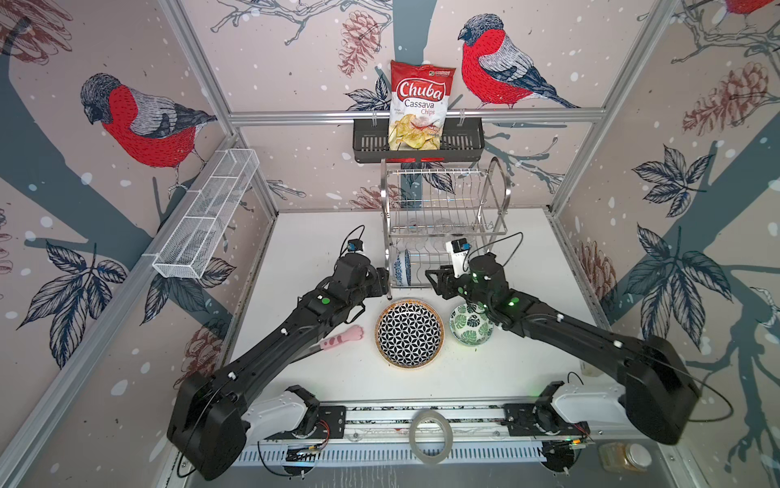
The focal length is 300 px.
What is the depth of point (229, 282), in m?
0.971
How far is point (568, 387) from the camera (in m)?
0.633
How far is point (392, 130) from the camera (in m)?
0.908
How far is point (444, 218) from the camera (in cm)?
103.2
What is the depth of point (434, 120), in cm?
87.7
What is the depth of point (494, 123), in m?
1.011
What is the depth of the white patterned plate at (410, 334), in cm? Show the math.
Actual span ≈ 19.9 cm
Edges: (385, 309), (434, 358)
Span in the image = √((434 − 385)² + (358 − 309)²) = 69 px
Distance from the camera = focal length × actual span ÷ span in the image = 300 × 19.9 ÷ 69 = 86.5 cm
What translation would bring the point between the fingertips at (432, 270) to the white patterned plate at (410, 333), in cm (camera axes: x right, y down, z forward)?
-6.1, 19.5, 5.8
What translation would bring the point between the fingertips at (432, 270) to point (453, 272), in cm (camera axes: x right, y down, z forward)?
4.0, -0.7, -10.1
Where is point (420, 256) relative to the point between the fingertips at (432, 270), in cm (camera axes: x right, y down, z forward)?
-1.9, -2.2, 20.1
